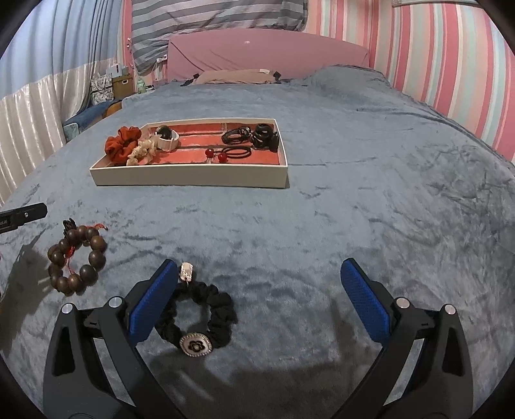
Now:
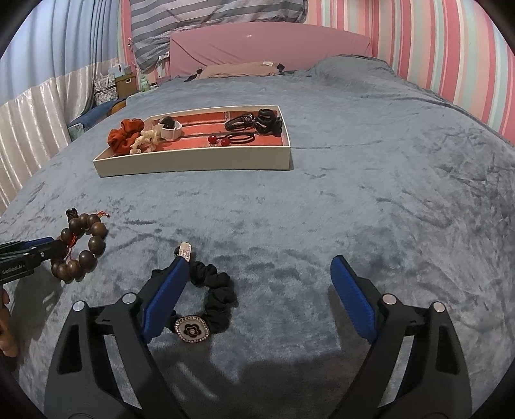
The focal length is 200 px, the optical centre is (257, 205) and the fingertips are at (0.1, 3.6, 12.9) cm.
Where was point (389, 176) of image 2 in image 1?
[381, 196]
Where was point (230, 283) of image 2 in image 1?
[230, 302]
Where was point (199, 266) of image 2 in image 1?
[201, 286]
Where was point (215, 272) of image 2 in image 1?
[217, 292]
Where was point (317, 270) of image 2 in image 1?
[311, 289]
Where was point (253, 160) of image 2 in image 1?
[251, 177]
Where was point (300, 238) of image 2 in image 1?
[296, 258]
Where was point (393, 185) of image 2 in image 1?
[385, 204]
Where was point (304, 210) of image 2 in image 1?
[300, 230]
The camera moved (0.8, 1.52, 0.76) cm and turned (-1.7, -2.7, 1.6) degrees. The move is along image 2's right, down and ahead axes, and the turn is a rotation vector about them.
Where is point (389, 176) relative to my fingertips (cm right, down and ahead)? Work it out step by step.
Same point in image 1: (381, 196)
Lens distortion: too large to triangulate
Depth ≈ 24.5 cm
Right of the camera ≈ 19.4 cm
Down from the camera ≈ -4.2 cm
Offset = (right, down, depth) - fingertips = (19.4, -4.2, 24.5) - (0.1, 3.6, 12.9) = (19.3, -7.8, 11.6) cm
Is that point where the fingertips would close? no
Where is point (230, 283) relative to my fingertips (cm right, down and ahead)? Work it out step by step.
Same point in image 1: (230, 302)
Lens distortion: small
Without the rotation = (230, 302) rotated by (1.7, 2.7, -1.6) degrees = (242, 295)
Disparity in x = 242 - 230 = 12 px
Pixels from centre = 242 - 257 = -15 px
Depth = (focal length * move right - pixels from centre * move ahead) / disparity = (200 * 0.8 - (-15) * 0.76) / 12 = (160 - (-11.4)) / 12 = 171.4 / 12 = 14.3 cm
Right of the camera ≈ -2.1 cm
Down from the camera ≈ 5.9 cm
Offset = (right, down, depth) - fingertips = (-2.1, 5.9, 14.3) - (0.1, 3.6, 12.9) = (-2.2, 2.3, 1.4) cm
Is that point where the fingertips would close? no
